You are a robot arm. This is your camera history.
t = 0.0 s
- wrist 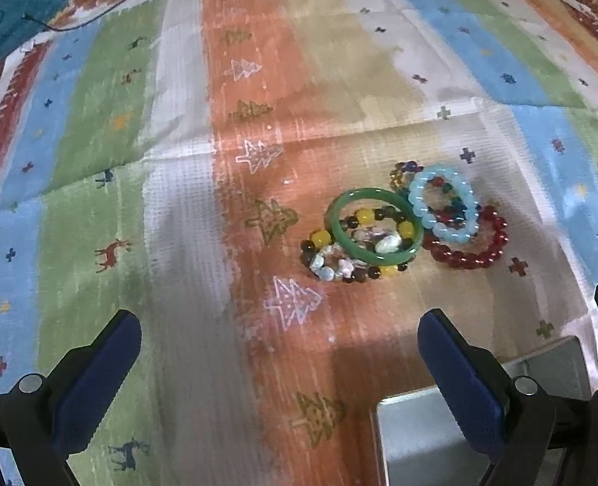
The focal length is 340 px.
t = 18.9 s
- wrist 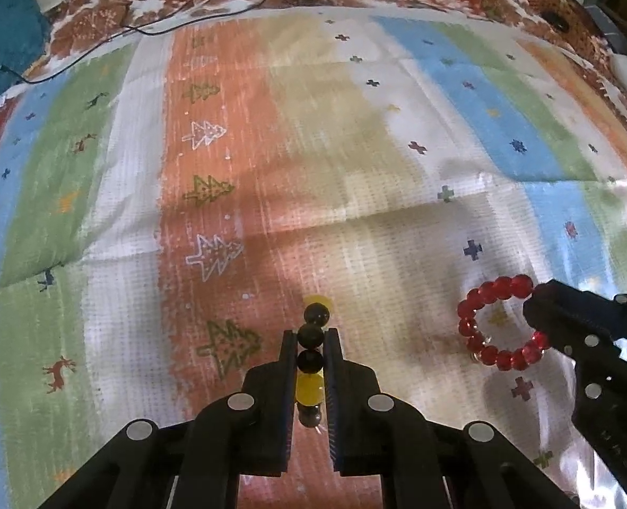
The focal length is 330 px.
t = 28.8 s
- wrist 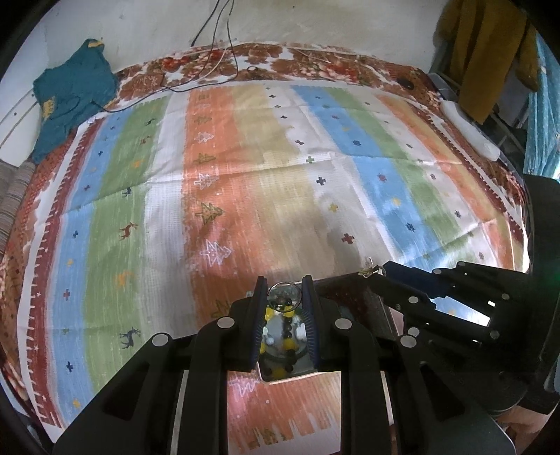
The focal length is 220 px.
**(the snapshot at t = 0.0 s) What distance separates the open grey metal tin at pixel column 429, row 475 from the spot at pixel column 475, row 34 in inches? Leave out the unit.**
21.0

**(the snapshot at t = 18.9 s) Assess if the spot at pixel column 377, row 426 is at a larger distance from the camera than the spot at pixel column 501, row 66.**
no

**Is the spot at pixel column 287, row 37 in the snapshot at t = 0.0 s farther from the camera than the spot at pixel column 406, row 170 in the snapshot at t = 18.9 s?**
yes

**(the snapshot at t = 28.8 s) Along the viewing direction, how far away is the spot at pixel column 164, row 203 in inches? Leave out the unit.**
11.9

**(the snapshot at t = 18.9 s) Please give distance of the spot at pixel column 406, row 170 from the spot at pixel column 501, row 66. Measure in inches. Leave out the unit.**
14.1

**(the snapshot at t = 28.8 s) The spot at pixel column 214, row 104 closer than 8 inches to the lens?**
no

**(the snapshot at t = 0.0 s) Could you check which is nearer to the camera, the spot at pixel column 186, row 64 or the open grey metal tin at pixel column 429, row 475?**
open grey metal tin at pixel column 429, row 475

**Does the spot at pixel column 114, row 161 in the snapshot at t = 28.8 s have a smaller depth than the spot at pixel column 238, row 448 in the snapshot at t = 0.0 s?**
no

